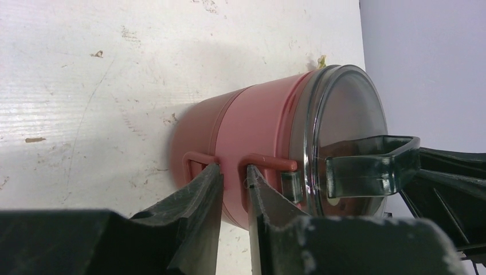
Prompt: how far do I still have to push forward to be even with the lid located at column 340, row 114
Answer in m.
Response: 0.044 meters

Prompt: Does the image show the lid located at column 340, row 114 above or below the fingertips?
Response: above

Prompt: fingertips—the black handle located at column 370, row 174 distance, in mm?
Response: 82 millimeters

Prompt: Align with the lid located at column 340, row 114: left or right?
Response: right

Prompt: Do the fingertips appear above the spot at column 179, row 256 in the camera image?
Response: yes

